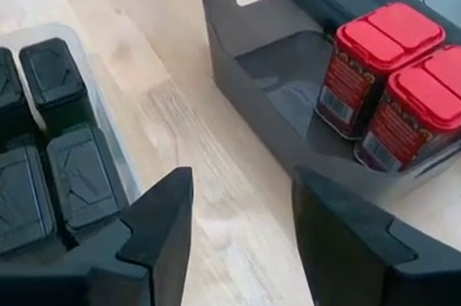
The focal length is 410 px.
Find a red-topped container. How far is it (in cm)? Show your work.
Pixel: (386, 39)
Endpoints: (320, 115), (413, 8)
Size in the image = sqrt((413 - 320)^2 + (115 - 8)^2) = 142 px
True size ≈ 10.1 cm
Depth = focal length * true size / size in the image = 410 * 10.1 / 142 = 29.2 cm
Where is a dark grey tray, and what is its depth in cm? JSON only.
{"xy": [269, 34], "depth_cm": 38.5}
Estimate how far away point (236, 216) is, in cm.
28.1
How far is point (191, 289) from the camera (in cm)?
25.1
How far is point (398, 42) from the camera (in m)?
0.26
